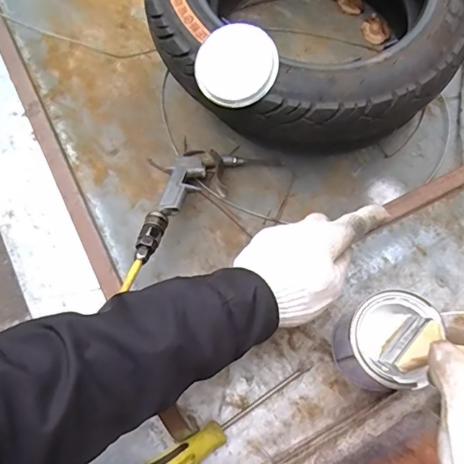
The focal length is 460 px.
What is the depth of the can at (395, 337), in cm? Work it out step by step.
Edges: (332, 339), (445, 339)
True span ≈ 11.5 cm
Apparent span = 445 - 332 = 113 px
Distance from the camera = focal length × true span / apparent span = 460 × 11.5 / 113 = 46.8 cm
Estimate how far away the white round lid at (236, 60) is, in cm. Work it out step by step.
Edges: (236, 22), (236, 108)
True span ≈ 8.2 cm
Apparent span = 108 - 22 = 86 px
Distance from the camera = focal length × true span / apparent span = 460 × 8.2 / 86 = 43.9 cm
